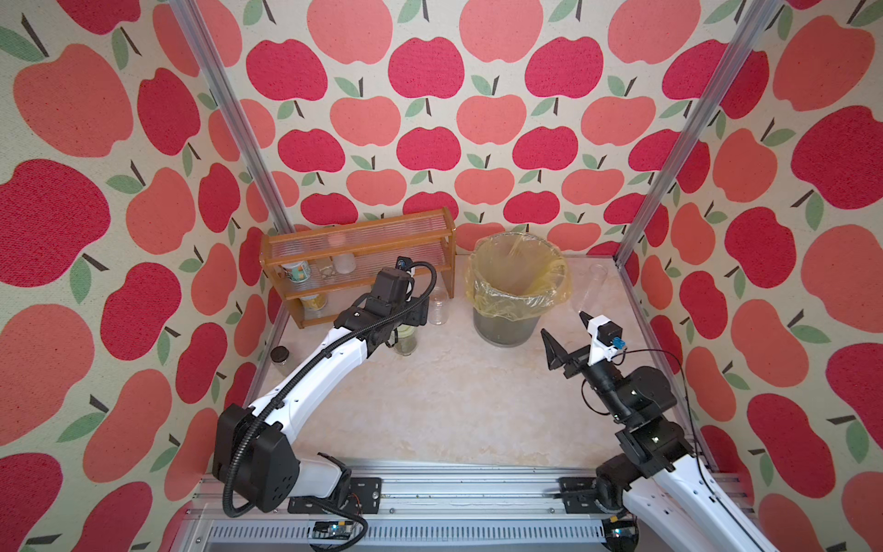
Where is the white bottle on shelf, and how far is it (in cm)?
(344, 263), 97.1 cm
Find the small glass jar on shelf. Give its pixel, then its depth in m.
(329, 274), 0.964 m
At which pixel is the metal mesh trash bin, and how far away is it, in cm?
(494, 330), 97.3 cm
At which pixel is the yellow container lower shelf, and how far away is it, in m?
(316, 301), 1.034 m
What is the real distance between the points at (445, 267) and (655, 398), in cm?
61.6
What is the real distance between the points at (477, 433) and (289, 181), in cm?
90.8
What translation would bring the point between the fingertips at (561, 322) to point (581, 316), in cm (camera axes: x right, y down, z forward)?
4.5, -1.2, 0.8
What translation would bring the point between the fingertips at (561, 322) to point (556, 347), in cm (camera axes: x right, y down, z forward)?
-3.2, 3.9, -6.5
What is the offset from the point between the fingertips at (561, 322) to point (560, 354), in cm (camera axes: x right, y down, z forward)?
-3.0, 5.1, -8.1
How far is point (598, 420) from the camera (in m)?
0.87
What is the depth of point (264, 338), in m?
1.05
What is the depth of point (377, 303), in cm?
61.3
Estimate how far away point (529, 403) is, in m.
0.89
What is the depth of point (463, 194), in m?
1.08
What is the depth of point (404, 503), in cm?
74.8
